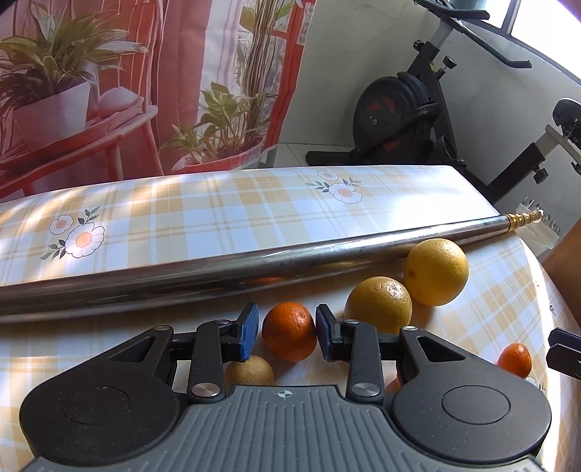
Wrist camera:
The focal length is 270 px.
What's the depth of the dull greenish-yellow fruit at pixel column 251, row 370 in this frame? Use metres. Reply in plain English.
Looks like 0.130 m.
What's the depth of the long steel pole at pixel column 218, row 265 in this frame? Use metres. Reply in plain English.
Looks like 0.163 m.
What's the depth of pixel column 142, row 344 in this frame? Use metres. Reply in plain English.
Looks like 0.082 m.
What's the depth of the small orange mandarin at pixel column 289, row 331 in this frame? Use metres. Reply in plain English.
Looks like 0.134 m.
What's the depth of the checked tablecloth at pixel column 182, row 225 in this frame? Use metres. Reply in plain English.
Looks like 0.217 m.
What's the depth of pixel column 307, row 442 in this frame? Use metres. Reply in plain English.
Looks like 0.044 m.
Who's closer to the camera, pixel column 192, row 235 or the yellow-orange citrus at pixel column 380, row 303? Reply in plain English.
The yellow-orange citrus at pixel column 380, row 303.
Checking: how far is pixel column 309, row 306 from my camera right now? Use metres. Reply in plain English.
Its depth is about 0.188 m.
